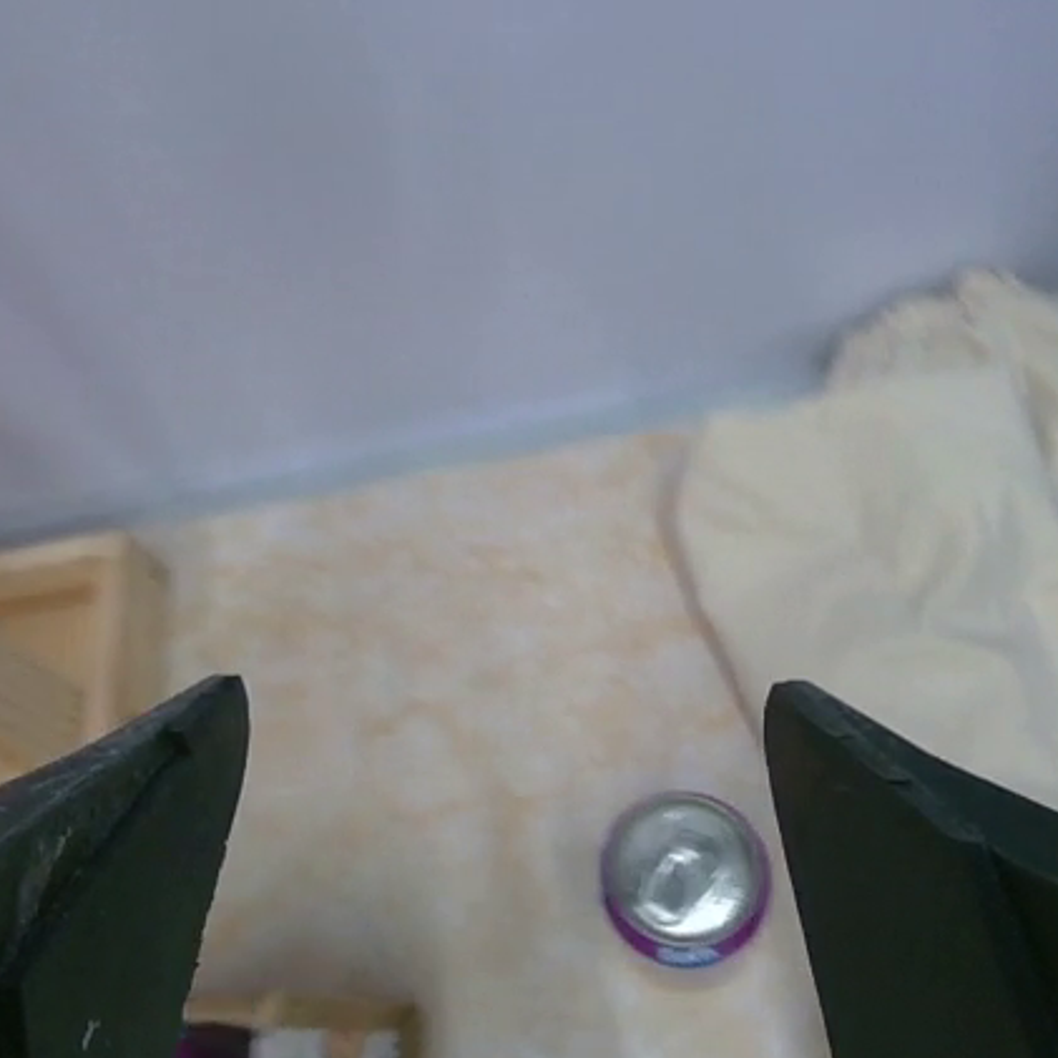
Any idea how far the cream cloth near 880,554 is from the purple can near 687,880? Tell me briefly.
Roughly 202 millimetres in a straight line.

